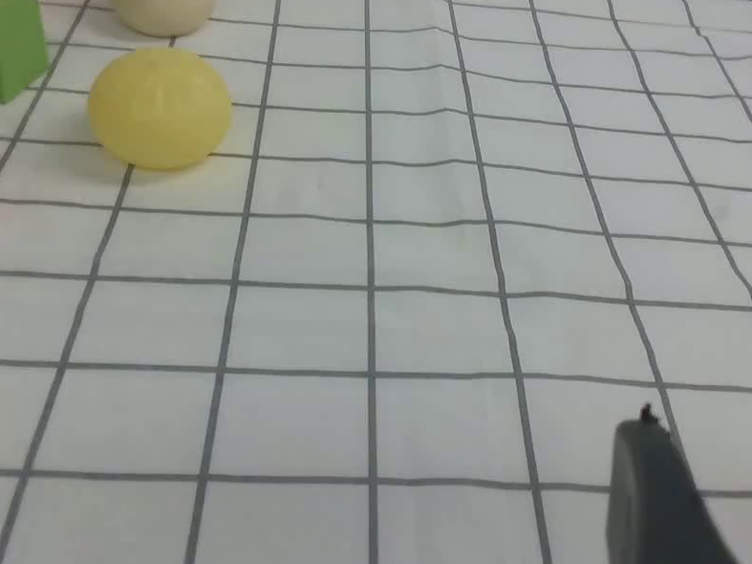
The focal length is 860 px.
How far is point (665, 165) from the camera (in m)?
0.41
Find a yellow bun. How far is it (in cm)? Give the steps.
Pixel: (161, 99)
Opposite edges: (88, 108), (230, 108)
Size in pixels = 230 - 88 = 142 px
Real size ≈ 5.4 cm
Depth = focal length · real size / size in pixels = 860 · 5.4 / 142 = 32.7 cm
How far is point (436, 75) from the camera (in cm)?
45.0
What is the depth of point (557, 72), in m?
0.47
